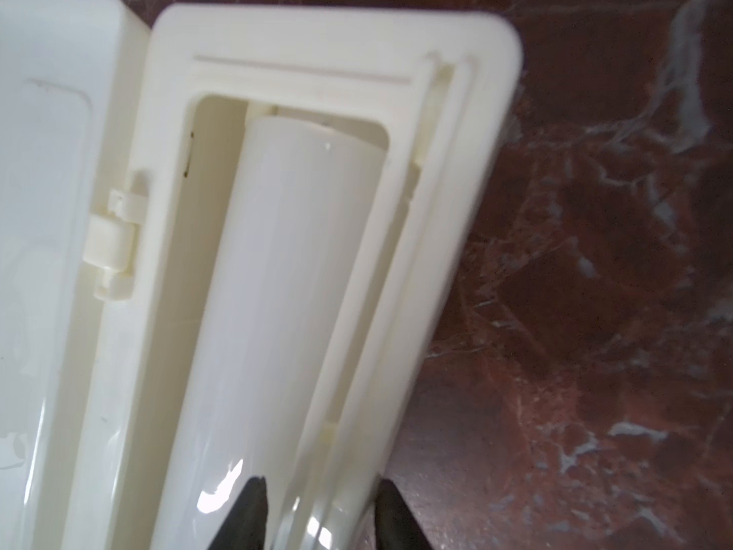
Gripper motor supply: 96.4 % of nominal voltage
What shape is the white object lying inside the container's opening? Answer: It is a long cylinder.
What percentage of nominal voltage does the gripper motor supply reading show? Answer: The gripper motor supply reads 96.4 % of nominal voltage.
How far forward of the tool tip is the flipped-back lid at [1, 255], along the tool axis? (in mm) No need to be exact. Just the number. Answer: 43
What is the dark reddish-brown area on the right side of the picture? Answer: It is a smooth surface with a marble-like pattern of pale veins.
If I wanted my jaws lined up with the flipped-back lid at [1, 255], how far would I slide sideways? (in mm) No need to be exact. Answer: 105 left
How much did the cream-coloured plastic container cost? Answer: I can't tell what the container cost from the photo.
